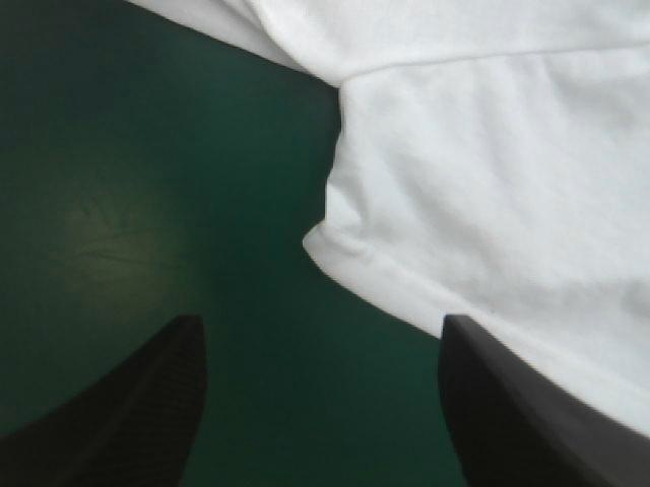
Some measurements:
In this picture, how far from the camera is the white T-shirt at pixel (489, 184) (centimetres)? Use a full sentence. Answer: The depth of the white T-shirt at pixel (489, 184) is 19.7 cm.
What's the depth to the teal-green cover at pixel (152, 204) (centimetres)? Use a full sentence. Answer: The teal-green cover at pixel (152, 204) lies at roughly 19.9 cm from the camera.
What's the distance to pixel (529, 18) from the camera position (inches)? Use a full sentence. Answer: Measured from the camera, pixel (529, 18) is 7.2 in away.
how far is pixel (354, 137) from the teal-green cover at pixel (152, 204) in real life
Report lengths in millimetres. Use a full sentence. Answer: The distance of the teal-green cover at pixel (152, 204) from pixel (354, 137) is about 84 mm.
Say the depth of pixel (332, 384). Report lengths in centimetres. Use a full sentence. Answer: The distance between the lens and pixel (332, 384) is 22.1 cm.
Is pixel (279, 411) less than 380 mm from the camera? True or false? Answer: True
